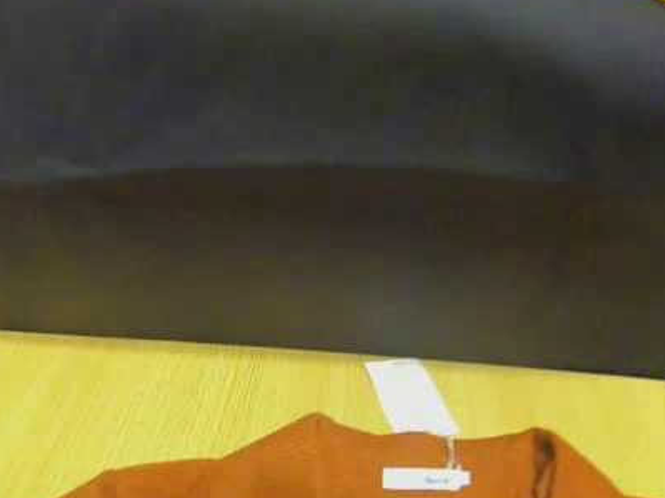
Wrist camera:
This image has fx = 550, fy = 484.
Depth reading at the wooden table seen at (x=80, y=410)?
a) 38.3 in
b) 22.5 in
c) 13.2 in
c)
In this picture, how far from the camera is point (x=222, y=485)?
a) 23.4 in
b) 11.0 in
b)
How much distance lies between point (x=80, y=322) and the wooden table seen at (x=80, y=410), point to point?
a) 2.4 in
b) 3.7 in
b)
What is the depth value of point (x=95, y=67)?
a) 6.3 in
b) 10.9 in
b)
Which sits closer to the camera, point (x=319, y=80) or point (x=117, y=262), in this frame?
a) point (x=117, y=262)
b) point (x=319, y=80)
b)
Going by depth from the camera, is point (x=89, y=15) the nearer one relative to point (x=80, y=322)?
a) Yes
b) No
a)
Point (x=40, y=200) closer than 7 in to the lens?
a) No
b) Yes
a)
